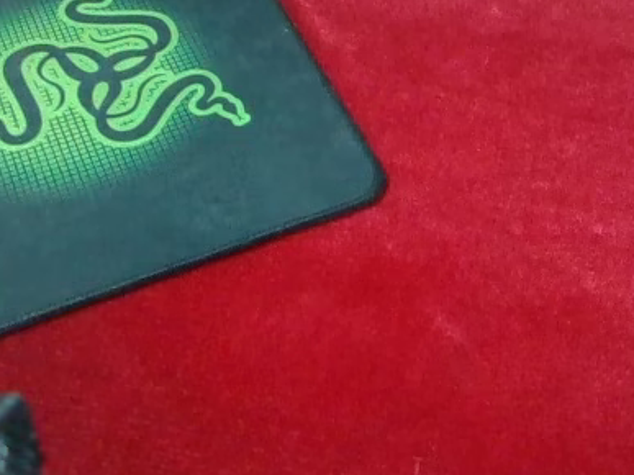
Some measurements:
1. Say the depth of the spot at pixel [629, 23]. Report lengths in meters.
About 0.534 meters from the camera.
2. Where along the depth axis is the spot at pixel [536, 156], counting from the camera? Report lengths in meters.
It's 0.480 meters away.
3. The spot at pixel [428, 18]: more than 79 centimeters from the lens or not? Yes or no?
No.
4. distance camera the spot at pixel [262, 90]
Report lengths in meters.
It's about 0.514 meters away.
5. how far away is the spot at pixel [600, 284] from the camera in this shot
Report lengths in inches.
Approximately 17.1 inches.
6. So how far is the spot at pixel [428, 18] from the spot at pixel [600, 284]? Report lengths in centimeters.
Straight line: 19.1 centimeters.
